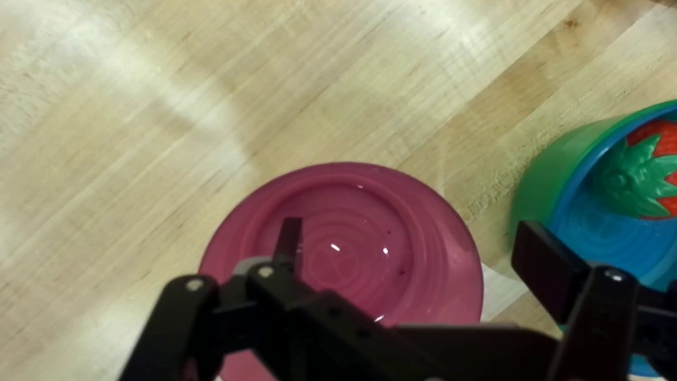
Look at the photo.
Q: Depth-wise, the pink bowl located at (343, 264) or the point at (460, 364): which comes first? Use a full sentence.
A: Between the pink bowl located at (343, 264) and the point at (460, 364), the one more in the foreground is the point at (460, 364).
Q: Depth-wise, the point at (369, 364) or the table located at (159, 79): which comes first? Use a full sentence.
A: Between the point at (369, 364) and the table located at (159, 79), the one more in the foreground is the point at (369, 364).
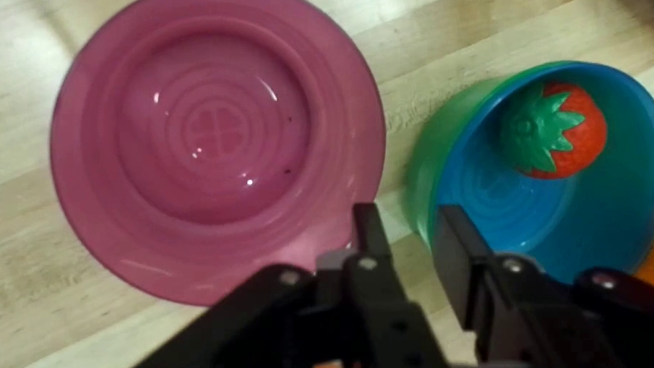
Q: Depth-wise, the pink bowl located at (215, 126) or the toy strawberry located at (576, 137): which comes first? Use a full sentence.
A: Between the pink bowl located at (215, 126) and the toy strawberry located at (576, 137), the one more in the foreground is the pink bowl.
Q: Depth-wise, the point at (31, 271) or the point at (538, 270): which comes first? Use a full sentence.
A: Between the point at (31, 271) and the point at (538, 270), the one more in the foreground is the point at (538, 270).
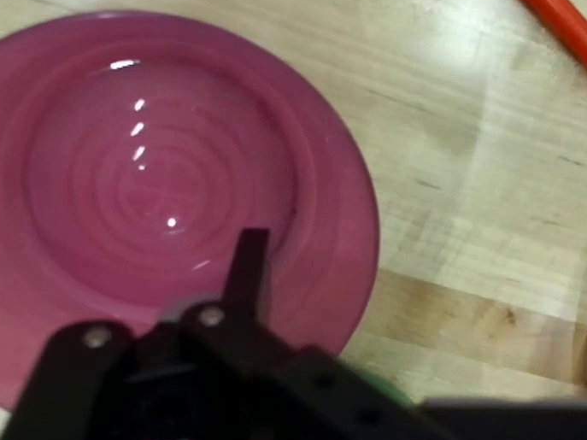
Q: Depth-wise, the point at (449, 326) or the pink bowl located at (149, 167): which comes first? Use a full sentence.
A: Between the point at (449, 326) and the pink bowl located at (149, 167), the one more in the foreground is the pink bowl located at (149, 167).
